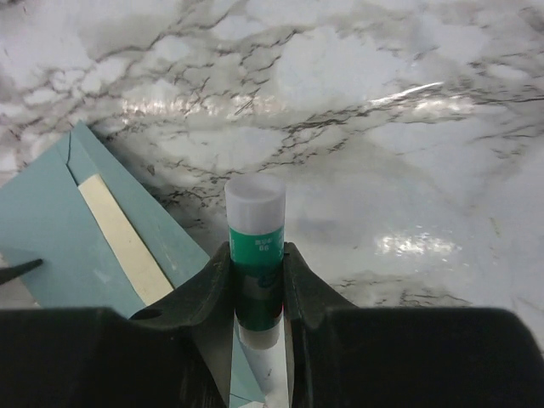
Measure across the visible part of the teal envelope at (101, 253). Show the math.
Actual size ≈ 12.0 cm
Edges: (29, 166), (142, 302)
Size in the image = √((142 - 29)² + (302 - 166)²) = 177 px
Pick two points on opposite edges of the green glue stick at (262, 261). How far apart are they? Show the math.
Actual size ≈ 1.7 cm
Edges: (232, 261), (281, 261)
Size in the image = 281 - 232 = 49 px
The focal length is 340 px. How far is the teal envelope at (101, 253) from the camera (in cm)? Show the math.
Depth = focal length × actual size / size in the image = 340 × 12.0 / 177 = 23.1 cm
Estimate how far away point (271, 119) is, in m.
0.188
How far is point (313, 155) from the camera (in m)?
0.189
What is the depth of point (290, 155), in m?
0.191
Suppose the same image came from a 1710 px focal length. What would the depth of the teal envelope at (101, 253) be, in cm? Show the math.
Depth = focal length × actual size / size in the image = 1710 × 12.0 / 177 = 115.9 cm
